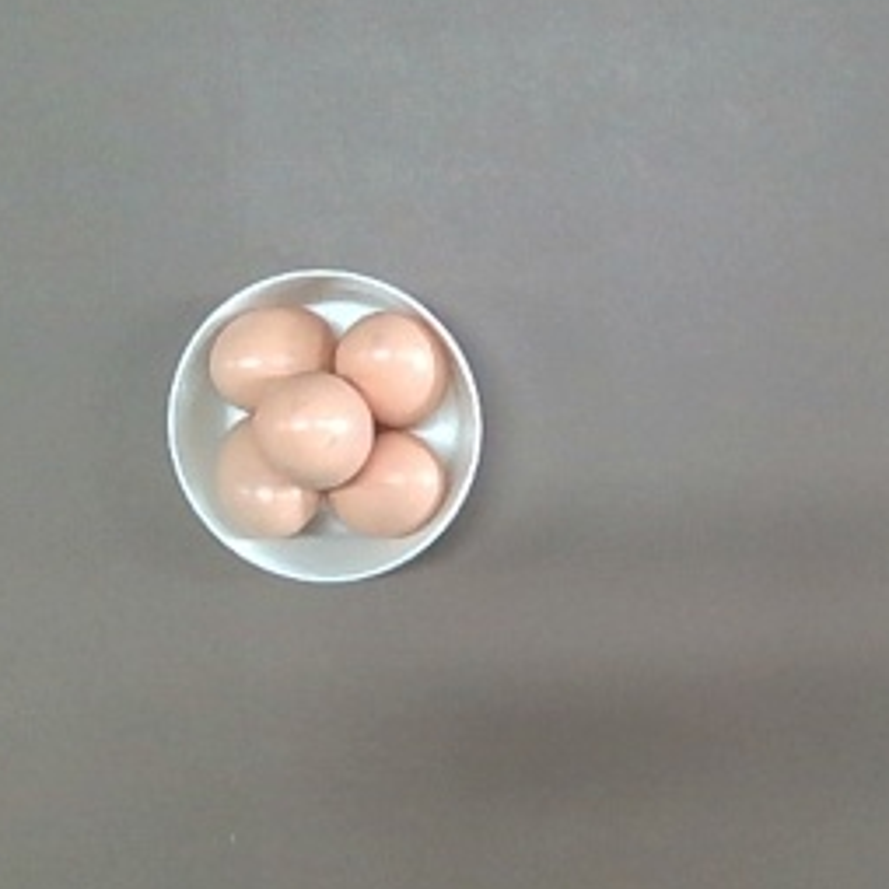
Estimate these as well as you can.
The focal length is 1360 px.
When sorting by increasing size, is it an error if the orange-brown egg at (x=386, y=355) comes earlier than the bowl at (x=327, y=551)? Answer: no
Which word should not go in the gap of 'in real life, the orange-brown egg at (x=386, y=355) is ___ than the bowl at (x=327, y=551)', bigger or smaller? Answer: bigger
